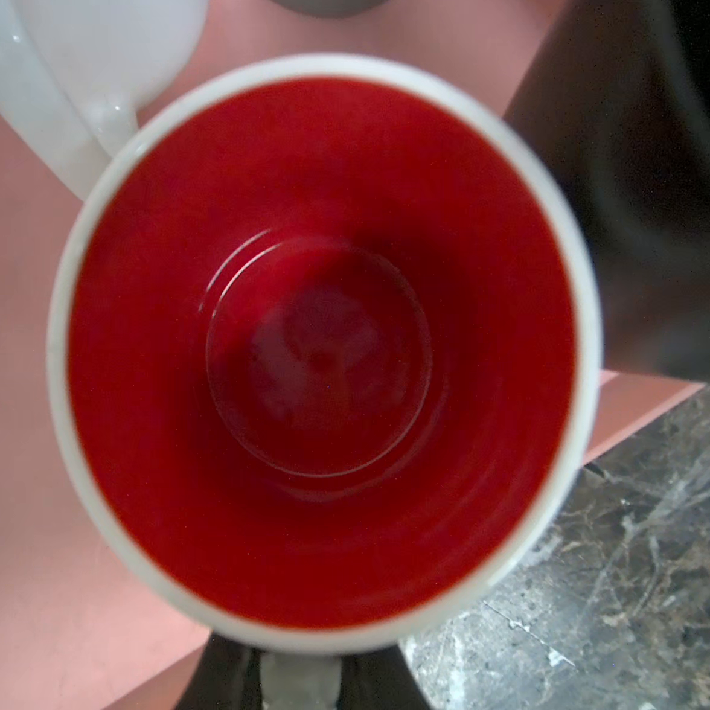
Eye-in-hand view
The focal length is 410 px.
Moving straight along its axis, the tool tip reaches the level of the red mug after 6 cm.
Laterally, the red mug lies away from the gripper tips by 1 cm to the right.
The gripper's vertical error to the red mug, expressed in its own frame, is 3 cm up.
